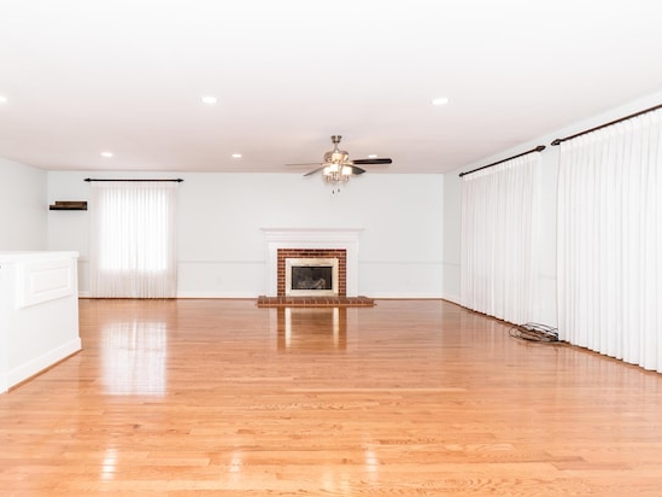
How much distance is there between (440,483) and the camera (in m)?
2.03

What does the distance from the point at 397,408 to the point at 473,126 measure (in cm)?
345

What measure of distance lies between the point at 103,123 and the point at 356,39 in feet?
11.0

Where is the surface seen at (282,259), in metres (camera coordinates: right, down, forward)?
(-0.97, 0.23, 8.27)

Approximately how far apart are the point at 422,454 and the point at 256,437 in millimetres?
948

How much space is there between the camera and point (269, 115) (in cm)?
438

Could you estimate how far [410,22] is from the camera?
2554 millimetres

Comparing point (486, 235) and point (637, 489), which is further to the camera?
point (486, 235)

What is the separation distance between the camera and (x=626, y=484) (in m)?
2.07

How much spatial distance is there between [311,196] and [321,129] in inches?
135

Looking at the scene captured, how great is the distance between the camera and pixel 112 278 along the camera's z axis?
25.8 ft

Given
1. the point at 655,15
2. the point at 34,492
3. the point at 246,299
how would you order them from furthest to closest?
the point at 246,299 → the point at 655,15 → the point at 34,492

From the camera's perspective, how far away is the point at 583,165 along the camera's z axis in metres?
4.73

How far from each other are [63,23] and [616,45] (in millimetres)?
3568

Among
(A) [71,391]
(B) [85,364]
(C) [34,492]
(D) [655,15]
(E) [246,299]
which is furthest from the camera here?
(E) [246,299]

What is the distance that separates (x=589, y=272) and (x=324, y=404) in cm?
339

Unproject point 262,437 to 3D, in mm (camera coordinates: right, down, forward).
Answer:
(-407, 1111, 2448)

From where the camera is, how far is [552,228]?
5.36 m

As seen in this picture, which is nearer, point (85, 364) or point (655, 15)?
point (655, 15)

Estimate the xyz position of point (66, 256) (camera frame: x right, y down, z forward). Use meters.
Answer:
(-2.55, 0.08, 3.93)

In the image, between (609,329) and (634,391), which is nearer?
(634,391)

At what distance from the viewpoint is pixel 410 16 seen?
2.48 meters

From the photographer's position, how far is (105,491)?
1876 mm
